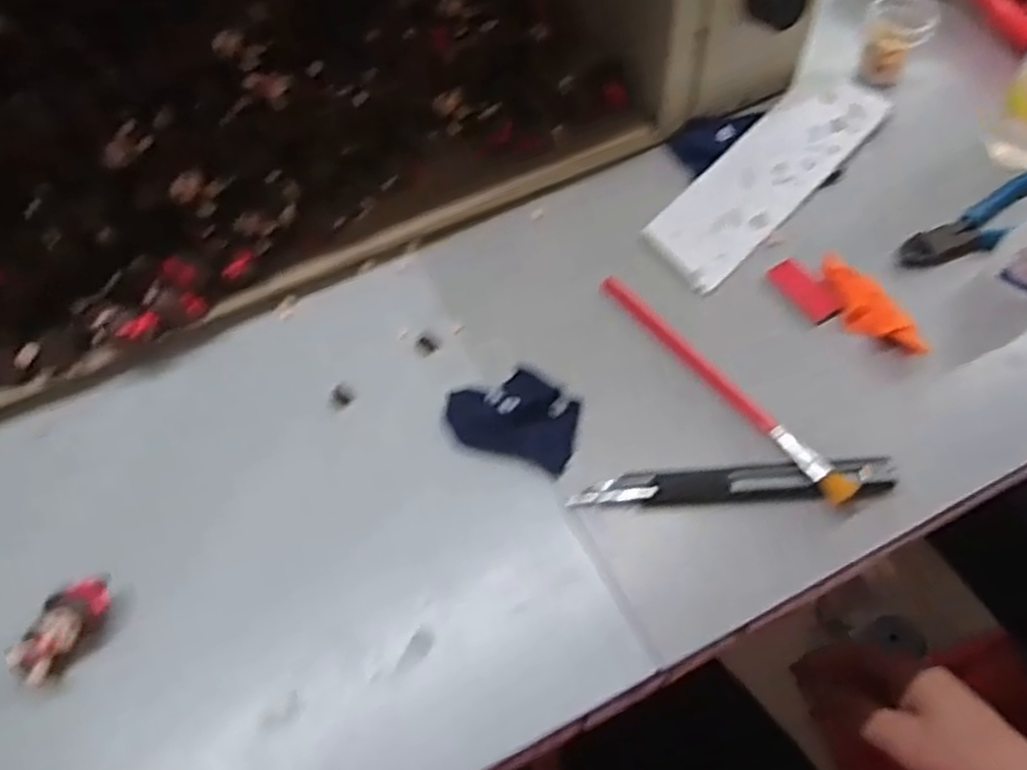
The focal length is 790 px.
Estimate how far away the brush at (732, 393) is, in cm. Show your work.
Edges: (601, 287), (851, 499)
Physical span parallel to the image plane ≈ 16.3 cm
Span in pixels = sqrt((851 - 601)^2 + (499 - 287)^2) = 328 px
Depth = focal length * physical span / span in pixels = 790 * 16.3 / 328 = 39.3 cm
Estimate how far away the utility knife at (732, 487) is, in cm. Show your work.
Edges: (579, 493), (895, 474)
Physical span parallel to the image plane ≈ 14.6 cm
Span in pixels = sqrt((895 - 579)^2 + (493 - 474)^2) = 317 px
Depth = focal length * physical span / span in pixels = 790 * 14.6 / 317 = 36.4 cm
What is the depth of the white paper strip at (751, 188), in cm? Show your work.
Edges: (672, 266), (858, 85)
Physical span parallel to the image plane ≈ 15.2 cm
Span in pixels = sqrt((858 - 672)^2 + (266 - 85)^2) = 260 px
Depth = focal length * physical span / span in pixels = 790 * 15.2 / 260 = 46.2 cm
